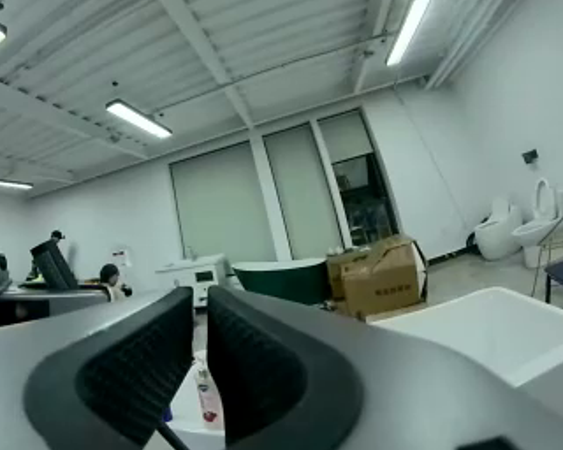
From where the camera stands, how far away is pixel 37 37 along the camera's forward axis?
1151mm

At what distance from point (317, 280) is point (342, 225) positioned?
986mm

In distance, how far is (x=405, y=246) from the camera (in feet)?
9.165

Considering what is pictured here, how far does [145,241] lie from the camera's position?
13.973 feet

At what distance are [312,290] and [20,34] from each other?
4140mm

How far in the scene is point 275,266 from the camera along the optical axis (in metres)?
3.793

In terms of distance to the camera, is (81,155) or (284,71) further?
(81,155)

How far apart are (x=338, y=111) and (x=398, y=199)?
5.361 ft

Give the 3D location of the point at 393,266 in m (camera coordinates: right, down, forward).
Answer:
(1.132, 0.433, 2.819)

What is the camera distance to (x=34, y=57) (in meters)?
1.308

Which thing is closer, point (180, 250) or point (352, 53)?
point (352, 53)

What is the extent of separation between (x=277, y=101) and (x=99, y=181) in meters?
3.629

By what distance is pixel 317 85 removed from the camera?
144.07 inches

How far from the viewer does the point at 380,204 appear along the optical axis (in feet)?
14.199

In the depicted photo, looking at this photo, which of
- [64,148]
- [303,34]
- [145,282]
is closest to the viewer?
[303,34]

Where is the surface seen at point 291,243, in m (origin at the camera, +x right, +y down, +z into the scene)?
(0.152, 0.286, 4.293)

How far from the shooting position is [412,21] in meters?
2.097

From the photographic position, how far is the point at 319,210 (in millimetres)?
4260

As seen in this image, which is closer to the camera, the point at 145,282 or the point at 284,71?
the point at 284,71

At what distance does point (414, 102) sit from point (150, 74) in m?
3.960

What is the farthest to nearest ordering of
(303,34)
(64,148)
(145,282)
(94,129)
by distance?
(145,282) → (64,148) → (94,129) → (303,34)

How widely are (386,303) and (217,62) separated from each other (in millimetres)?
2981

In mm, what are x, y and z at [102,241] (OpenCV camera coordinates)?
(-3230, 446, 4260)
